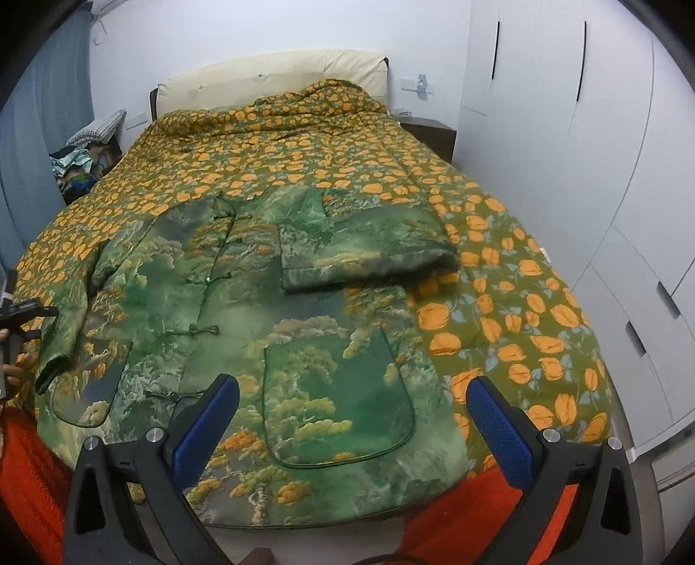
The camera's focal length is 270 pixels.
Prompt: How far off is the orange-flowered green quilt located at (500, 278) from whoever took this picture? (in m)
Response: 0.388 meters or so.

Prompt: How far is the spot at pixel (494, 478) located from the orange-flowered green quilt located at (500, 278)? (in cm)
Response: Around 31.4 centimeters, point to point.

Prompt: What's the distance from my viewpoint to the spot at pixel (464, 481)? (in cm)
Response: Roughly 17.6 centimeters from the viewpoint.

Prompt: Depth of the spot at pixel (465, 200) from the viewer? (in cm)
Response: It's about 53.7 centimeters away.

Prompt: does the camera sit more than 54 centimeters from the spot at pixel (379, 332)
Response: No

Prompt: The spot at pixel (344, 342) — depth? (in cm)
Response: About 28.1 centimeters from the camera.

